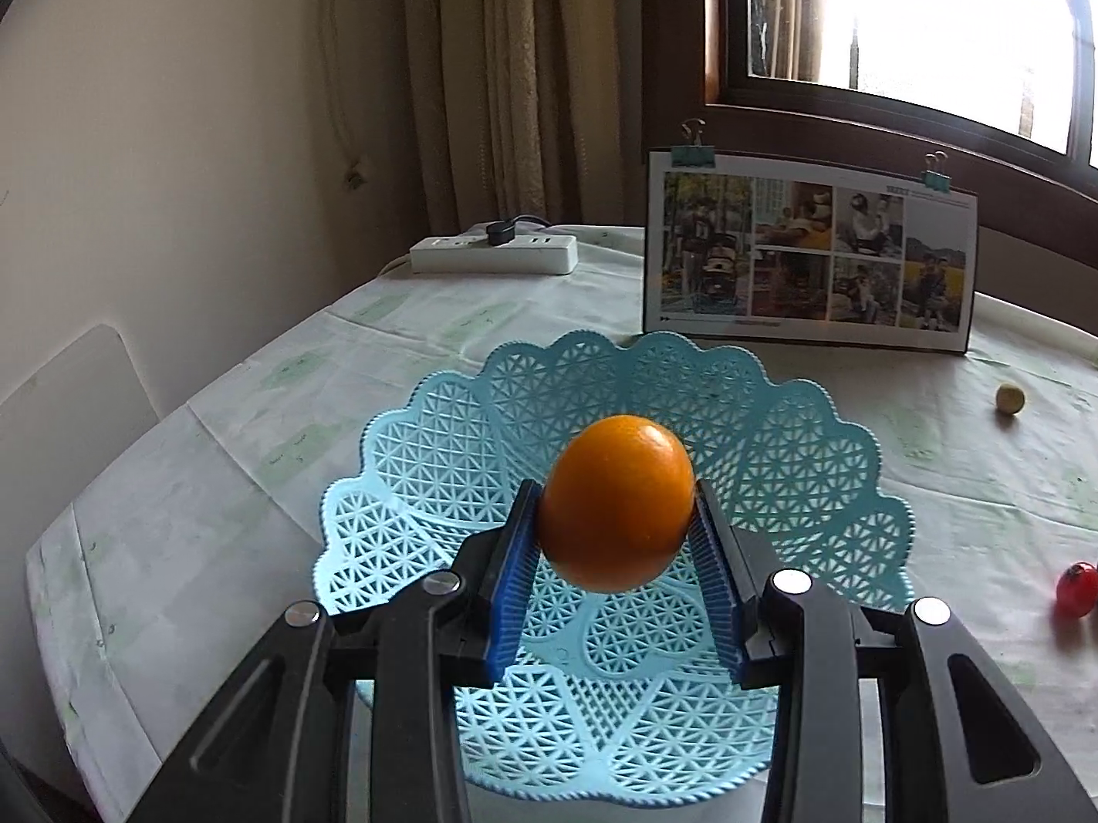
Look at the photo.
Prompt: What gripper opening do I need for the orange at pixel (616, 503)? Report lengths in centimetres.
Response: 3.6 centimetres.

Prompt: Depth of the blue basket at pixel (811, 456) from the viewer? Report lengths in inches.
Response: 7.8 inches.

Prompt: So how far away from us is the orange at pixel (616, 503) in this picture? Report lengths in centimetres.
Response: 10.5 centimetres.

